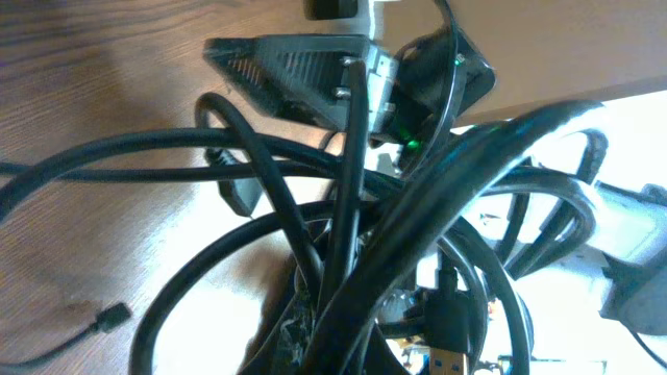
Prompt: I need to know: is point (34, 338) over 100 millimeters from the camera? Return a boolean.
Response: True

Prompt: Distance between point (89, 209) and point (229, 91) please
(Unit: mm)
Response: 209 millimeters.

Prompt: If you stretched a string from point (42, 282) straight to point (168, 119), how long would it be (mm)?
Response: 165 millimeters.

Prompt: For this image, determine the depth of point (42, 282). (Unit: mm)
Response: 212 millimeters.

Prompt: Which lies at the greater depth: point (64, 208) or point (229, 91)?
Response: Point (229, 91).

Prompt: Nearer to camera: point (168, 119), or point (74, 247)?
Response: Point (74, 247).

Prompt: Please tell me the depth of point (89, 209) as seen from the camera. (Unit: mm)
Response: 243 millimeters.

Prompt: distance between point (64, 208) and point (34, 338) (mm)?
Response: 81 millimeters.

